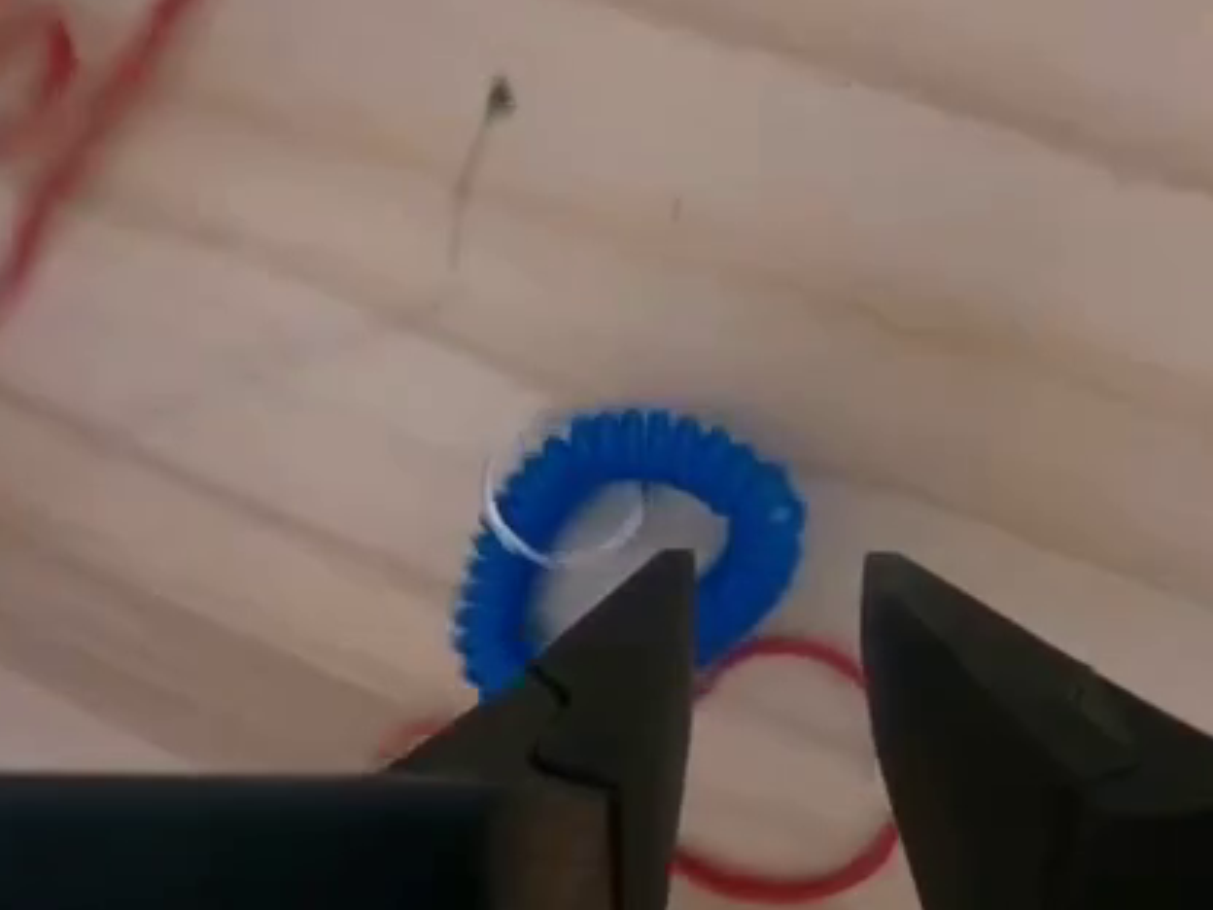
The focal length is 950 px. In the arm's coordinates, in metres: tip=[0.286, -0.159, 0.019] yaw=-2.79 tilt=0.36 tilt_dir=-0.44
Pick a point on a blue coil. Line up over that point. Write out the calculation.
Blue coil: pixel (648, 447)
Spot straight below the gripper: (827, 532)
Error right in the picture ≈ -0.024 m
Error up in the picture ≈ 0.013 m
Picture right, in the arm's axes = (cos(yaw), sin(yaw)) = (cos(-2.79), sin(-2.79)) = (-0.939, -0.344)
Picture up, in the arm's axes = (-sin(yaw), cos(yaw)) = (0.344, -0.939)
Move = error right × picture right + error up × picture up = -0.024 × (-0.939, -0.344) + 0.013 × (0.344, -0.939) = (0.027, -0.004) m
Goal = tip + move = (0.286, -0.159) + (0.027, -0.004) = (0.313, -0.163) m
Distance to move = √(0.027² + (-0.004)²) = 0.027 m
Lined up to begin with (within 0.02 m)? 0.027 ≥ 0.02, so no
